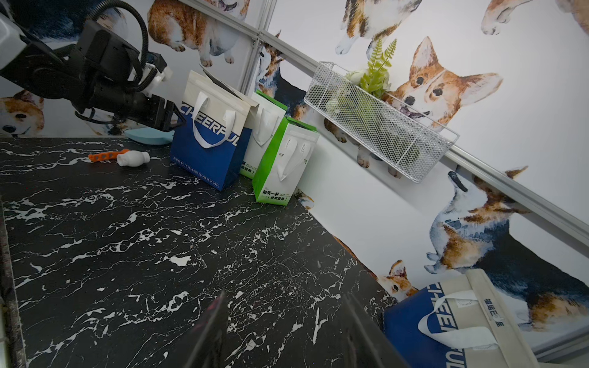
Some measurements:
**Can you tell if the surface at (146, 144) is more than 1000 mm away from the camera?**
no

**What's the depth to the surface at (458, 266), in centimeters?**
Around 56.3 cm.

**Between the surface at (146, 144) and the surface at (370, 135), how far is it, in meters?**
roughly 0.682 m

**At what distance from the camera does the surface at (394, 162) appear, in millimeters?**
The surface at (394, 162) sits about 507 mm away.

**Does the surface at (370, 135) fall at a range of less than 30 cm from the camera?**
no

